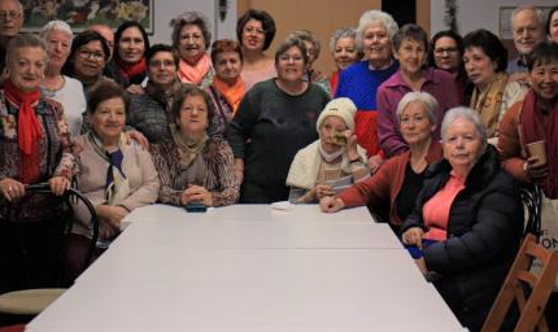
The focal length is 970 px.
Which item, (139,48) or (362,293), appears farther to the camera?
(139,48)

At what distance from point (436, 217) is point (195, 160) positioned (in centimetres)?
108

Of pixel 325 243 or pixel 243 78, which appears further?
pixel 243 78

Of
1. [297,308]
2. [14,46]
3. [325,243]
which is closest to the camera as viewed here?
[297,308]

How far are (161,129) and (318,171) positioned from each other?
73 cm

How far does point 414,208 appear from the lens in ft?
12.7

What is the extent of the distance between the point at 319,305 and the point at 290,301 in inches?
3.3

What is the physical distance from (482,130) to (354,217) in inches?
23.7

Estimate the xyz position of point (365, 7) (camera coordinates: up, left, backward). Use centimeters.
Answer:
(132, -72, -798)

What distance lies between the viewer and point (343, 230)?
341 centimetres

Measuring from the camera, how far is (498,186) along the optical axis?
3416 millimetres

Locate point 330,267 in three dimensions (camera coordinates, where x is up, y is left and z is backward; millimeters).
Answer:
(-284, -143, -2701)

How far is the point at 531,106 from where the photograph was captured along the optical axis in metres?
3.91

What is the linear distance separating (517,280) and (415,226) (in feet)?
2.38

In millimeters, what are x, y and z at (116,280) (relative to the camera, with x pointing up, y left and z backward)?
(-293, 415, -2497)

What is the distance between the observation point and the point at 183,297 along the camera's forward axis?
2.33 meters

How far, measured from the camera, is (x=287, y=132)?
14.5 feet

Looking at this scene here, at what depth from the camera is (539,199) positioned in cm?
369

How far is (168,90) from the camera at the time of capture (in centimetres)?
443

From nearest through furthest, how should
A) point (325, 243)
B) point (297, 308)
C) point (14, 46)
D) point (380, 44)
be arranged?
point (297, 308) < point (325, 243) < point (14, 46) < point (380, 44)

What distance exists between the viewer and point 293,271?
266 centimetres

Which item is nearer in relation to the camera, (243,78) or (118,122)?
(118,122)

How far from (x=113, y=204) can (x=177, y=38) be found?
1.16 meters
